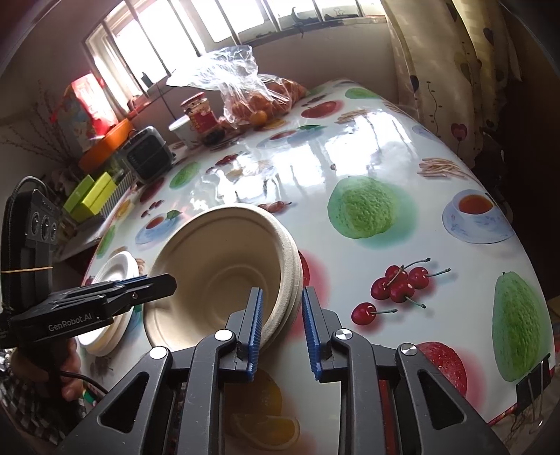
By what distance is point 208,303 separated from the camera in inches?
7.26

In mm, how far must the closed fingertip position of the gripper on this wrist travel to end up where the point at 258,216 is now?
61

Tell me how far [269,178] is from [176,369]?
270 millimetres

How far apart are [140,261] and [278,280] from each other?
256 millimetres

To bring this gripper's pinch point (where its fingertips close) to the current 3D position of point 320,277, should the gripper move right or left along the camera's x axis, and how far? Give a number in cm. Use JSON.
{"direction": "right", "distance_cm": 3.4}

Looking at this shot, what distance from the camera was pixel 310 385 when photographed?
4.96 inches

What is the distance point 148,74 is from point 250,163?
72.3 centimetres

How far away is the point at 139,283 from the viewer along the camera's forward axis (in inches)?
5.59

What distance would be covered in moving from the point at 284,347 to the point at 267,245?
0.081 meters

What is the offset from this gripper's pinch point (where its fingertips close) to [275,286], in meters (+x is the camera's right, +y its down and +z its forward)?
(-0.004, 0.001, 0.036)

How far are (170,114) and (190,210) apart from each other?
0.627m

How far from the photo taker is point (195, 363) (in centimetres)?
6.2

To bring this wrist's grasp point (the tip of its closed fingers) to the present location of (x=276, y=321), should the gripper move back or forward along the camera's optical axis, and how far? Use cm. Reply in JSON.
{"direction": "back", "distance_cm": 1.9}

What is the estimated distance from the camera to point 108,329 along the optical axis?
18.9cm

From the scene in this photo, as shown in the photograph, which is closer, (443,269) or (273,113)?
(443,269)

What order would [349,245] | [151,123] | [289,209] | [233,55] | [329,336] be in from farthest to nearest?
[151,123], [233,55], [289,209], [349,245], [329,336]

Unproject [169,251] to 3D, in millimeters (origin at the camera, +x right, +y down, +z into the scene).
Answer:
(-99, 12, 177)

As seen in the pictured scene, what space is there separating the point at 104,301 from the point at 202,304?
0.096m

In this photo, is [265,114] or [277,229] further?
[265,114]

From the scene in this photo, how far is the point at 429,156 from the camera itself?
20.5 centimetres

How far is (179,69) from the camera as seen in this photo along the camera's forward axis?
40.4cm

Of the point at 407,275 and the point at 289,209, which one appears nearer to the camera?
the point at 407,275

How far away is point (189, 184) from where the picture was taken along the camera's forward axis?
15.22 inches

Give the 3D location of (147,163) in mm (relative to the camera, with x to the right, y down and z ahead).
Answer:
(-344, -196, 463)

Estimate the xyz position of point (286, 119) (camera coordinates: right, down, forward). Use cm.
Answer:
(1.7, -26.5, 42.9)

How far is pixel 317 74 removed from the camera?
53.8 cm

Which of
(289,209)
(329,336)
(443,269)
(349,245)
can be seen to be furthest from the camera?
(289,209)
